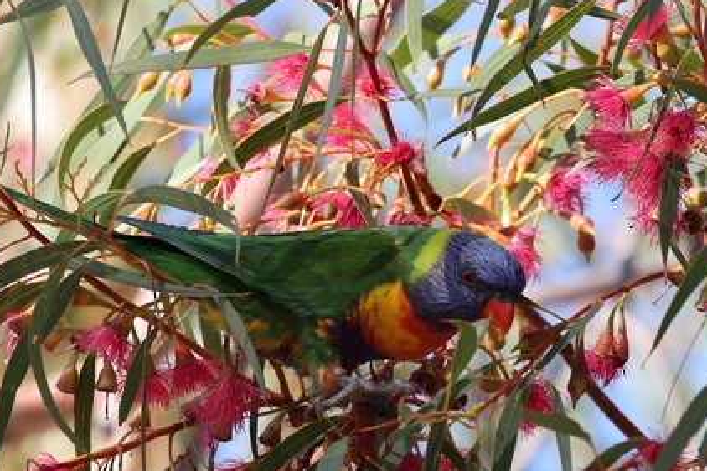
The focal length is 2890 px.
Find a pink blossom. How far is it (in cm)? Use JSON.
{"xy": [644, 161], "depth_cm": 120.9}
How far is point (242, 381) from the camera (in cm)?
123.3
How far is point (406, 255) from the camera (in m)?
1.387
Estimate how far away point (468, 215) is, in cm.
132.7
